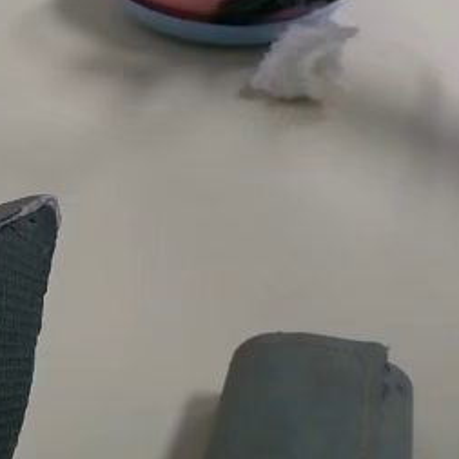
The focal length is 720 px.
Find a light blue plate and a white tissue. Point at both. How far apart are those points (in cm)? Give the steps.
Light blue plate: at (193, 31), depth: about 50.0 cm
White tissue: at (298, 71), depth: about 43.4 cm
Offset in the image plane: about 7.7 cm
Depth offset = 50.0 - 43.4 = 6.6 cm
Distance = sqrt(offset in the image plane^2 + depth offset^2) = sqrt(7.7^2 + 6.6^2) = 10.1 cm
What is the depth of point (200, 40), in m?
0.509
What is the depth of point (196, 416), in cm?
24.7
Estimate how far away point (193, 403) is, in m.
0.251
